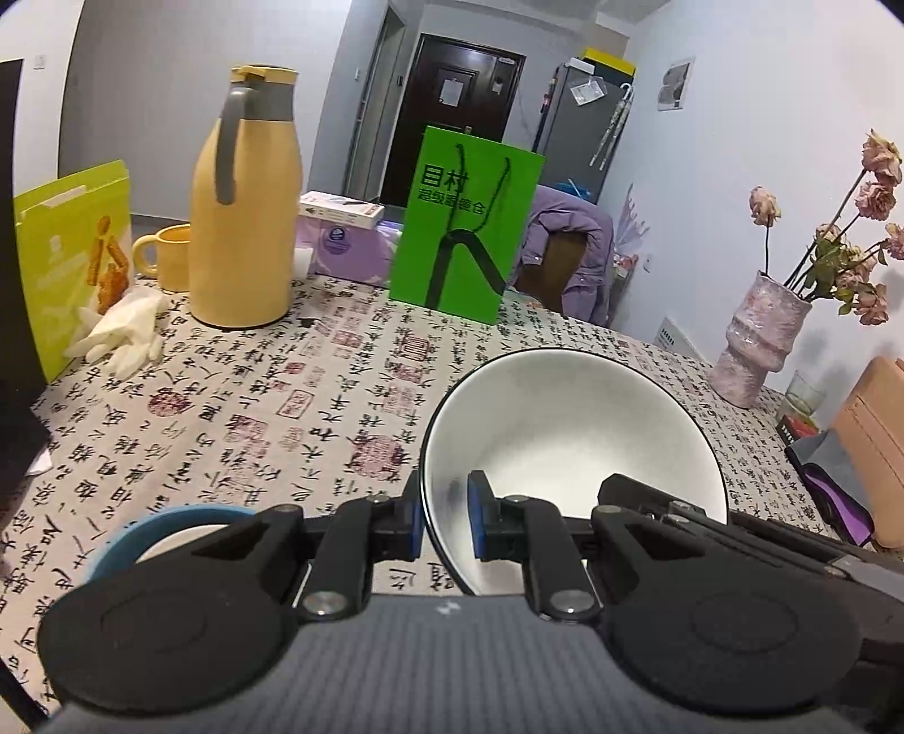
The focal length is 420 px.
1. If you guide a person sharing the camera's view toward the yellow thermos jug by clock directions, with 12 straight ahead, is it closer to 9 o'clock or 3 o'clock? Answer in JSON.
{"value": "9 o'clock"}
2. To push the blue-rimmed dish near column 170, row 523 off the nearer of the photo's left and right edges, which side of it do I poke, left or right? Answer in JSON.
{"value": "right"}
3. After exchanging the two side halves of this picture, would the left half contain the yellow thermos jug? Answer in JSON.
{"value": "no"}
